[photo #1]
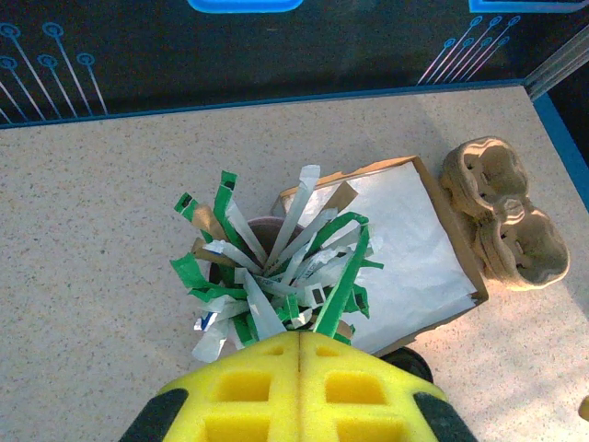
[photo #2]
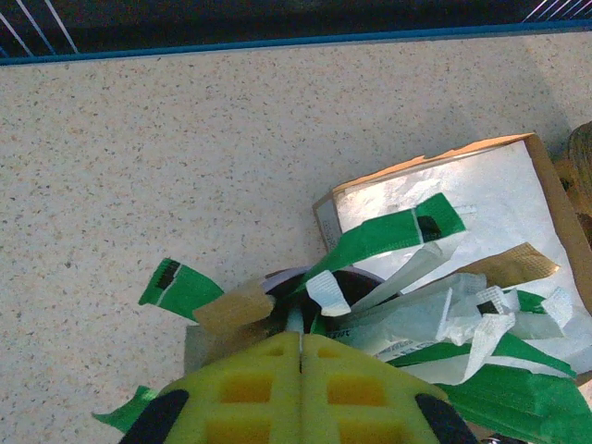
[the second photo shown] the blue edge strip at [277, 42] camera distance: 36.4 centimeters
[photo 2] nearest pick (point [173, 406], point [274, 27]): point [173, 406]
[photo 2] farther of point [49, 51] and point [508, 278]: point [49, 51]
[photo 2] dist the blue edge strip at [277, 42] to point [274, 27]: 1.4 centimeters
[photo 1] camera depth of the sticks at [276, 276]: 25.6 centimeters
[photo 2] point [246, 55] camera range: 34.5 centimeters
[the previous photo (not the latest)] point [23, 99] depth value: 41.8 centimeters
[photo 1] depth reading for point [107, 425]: 35.7 centimeters
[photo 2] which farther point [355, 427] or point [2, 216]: point [2, 216]
